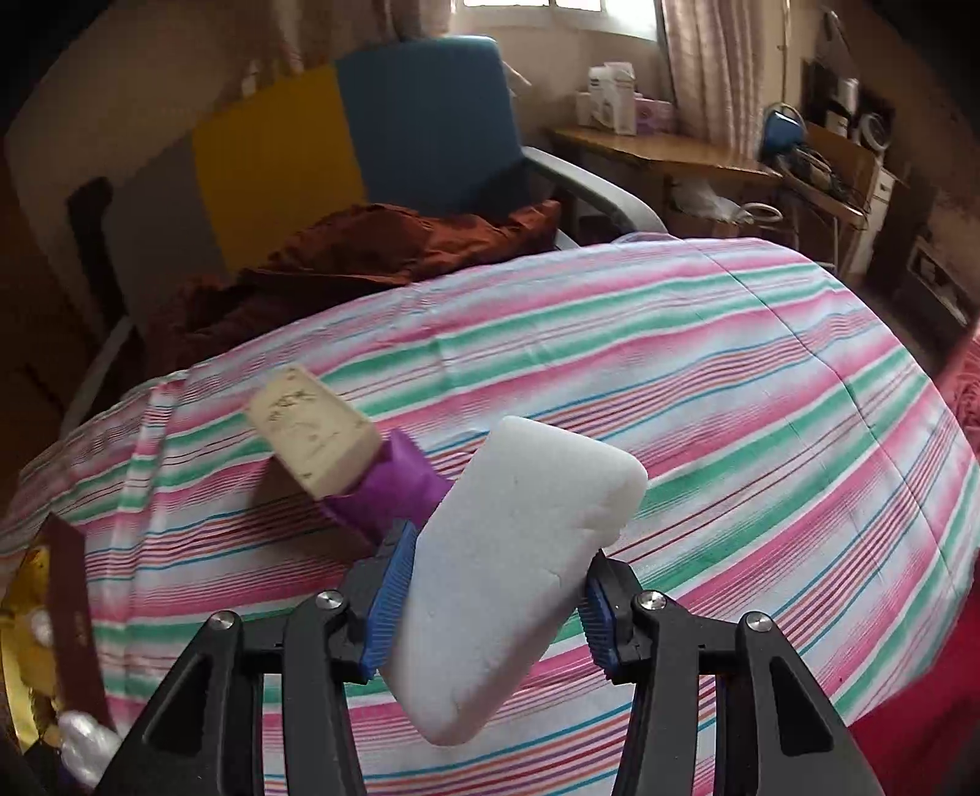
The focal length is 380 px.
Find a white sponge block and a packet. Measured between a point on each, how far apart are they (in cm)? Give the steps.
White sponge block: at (515, 570), depth: about 9.8 cm
Packet: at (395, 490), depth: about 18.7 cm
Offset in the image plane: about 5.5 cm
Depth offset = 18.7 - 9.8 = 8.9 cm
Total distance = sqrt(offset in the image plane^2 + depth offset^2) = sqrt(5.5^2 + 8.9^2) = 10.5 cm
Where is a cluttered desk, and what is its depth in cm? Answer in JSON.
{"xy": [662, 153], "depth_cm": 62.1}
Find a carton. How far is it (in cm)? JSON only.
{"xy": [310, 438], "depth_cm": 19.0}
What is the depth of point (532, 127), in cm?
88.2
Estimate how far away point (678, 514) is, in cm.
19.1
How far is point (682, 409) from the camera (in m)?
0.233
